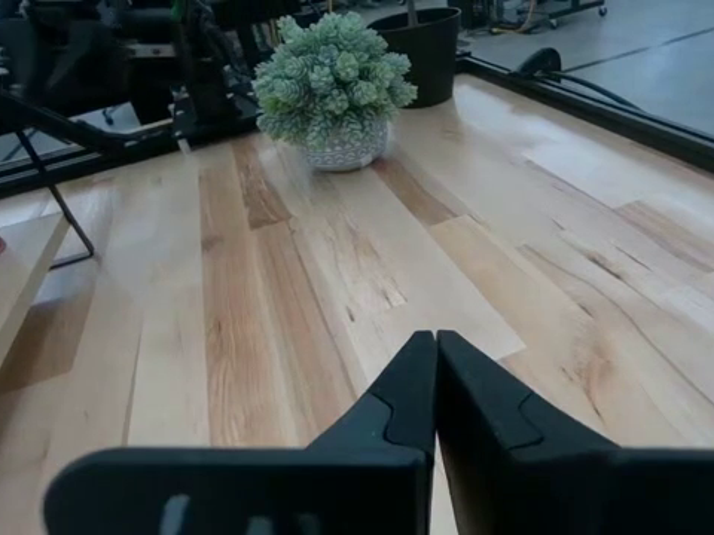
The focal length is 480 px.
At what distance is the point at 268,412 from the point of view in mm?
260

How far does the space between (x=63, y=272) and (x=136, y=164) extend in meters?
0.261

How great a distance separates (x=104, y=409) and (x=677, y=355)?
1.027 ft

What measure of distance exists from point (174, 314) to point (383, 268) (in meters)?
0.151

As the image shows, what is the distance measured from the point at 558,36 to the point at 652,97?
1851 millimetres

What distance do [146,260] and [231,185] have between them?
0.467 feet

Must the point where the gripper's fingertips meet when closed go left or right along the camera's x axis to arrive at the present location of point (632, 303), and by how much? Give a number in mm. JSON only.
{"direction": "right", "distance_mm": 143}

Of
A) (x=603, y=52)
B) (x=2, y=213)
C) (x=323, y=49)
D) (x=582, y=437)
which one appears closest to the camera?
(x=582, y=437)

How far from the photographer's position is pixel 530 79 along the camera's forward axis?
0.583m

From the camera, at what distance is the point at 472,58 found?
0.711 m

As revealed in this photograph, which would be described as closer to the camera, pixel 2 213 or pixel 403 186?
pixel 403 186

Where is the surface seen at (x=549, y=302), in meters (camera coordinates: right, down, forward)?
(0.117, 0.021, 0.286)

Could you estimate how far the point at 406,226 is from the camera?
389 millimetres

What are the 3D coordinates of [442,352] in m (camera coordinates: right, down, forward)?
(0.016, 0.016, 0.091)

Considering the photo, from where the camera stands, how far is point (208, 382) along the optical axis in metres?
0.287

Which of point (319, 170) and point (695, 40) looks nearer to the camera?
point (319, 170)

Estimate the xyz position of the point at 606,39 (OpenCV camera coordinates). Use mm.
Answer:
(2076, -1902, 3902)

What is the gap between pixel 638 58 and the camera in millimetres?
3356

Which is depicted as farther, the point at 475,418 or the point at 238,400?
the point at 238,400

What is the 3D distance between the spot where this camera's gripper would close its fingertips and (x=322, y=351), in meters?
0.188

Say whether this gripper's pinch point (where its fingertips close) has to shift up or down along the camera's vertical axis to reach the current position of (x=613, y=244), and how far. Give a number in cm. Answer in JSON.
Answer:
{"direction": "up", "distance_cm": 3.5}

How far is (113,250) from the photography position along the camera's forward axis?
1.495 feet

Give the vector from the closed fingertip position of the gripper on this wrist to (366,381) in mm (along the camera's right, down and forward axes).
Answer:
(-12, 43, 156)

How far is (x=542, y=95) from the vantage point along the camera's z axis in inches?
21.79

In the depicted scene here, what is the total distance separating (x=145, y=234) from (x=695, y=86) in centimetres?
332.8

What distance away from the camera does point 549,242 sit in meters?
0.335

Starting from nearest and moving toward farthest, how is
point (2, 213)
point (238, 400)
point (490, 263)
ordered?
point (238, 400) < point (490, 263) < point (2, 213)
